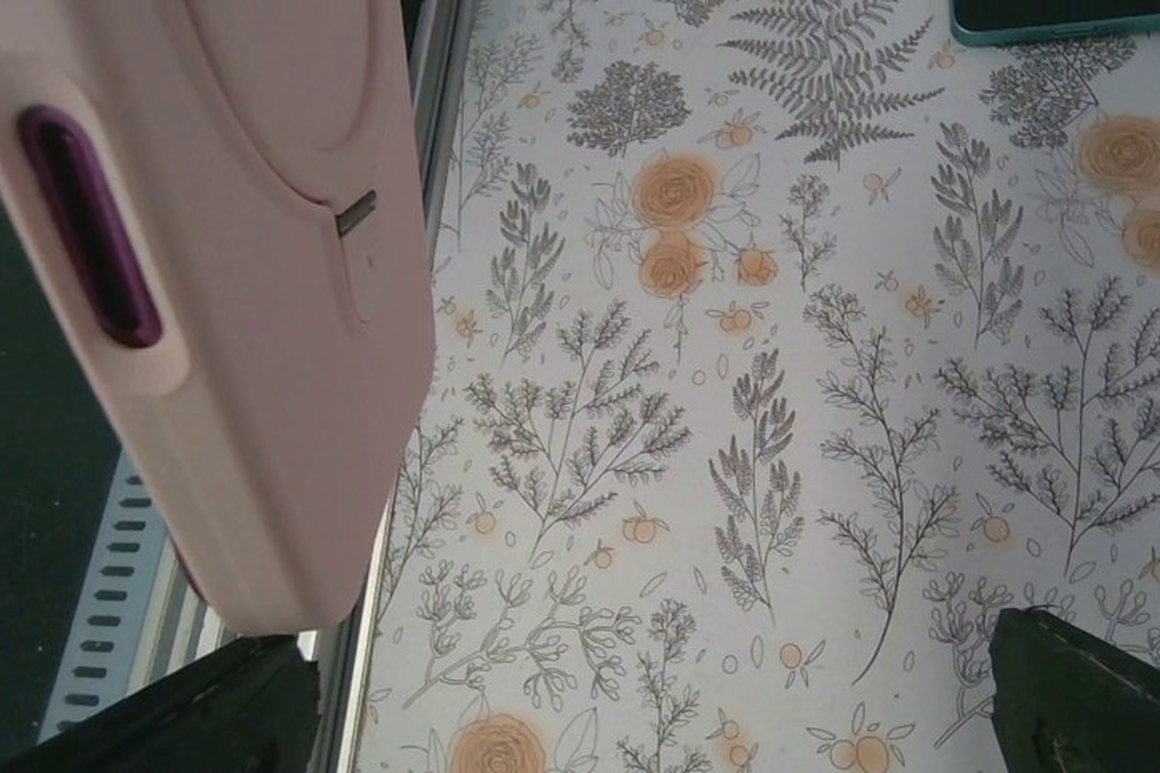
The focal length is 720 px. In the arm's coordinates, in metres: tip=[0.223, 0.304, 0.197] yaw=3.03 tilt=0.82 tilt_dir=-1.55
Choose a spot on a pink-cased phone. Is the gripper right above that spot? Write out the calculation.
Pink-cased phone: at (194, 124)
Spot straight below the gripper: (736, 672)
Gap right in the picture ≈ -0.030 m
Gap up in the picture ≈ 0.042 m
Picture right, in the arm's axes = (cos(yaw), sin(yaw)) = (cos(3.03), sin(3.03)) = (-0.994, 0.111)
Picture up, in the arm's axes = (-sin(yaw), cos(yaw)) = (-0.111, -0.994)
Move = gap right × picture right + gap up × picture up = -0.030 × (-0.994, 0.111) + 0.042 × (-0.111, -0.994) = (0.025, -0.045) m
New position = tip + move = (0.223, 0.304) + (0.025, -0.045) = (0.248, 0.259) m
Length of the move = √(0.025² + (-0.045)²) = 0.051 m
Lined up (within 0.02 m)? 0.051 ≥ 0.02, so no
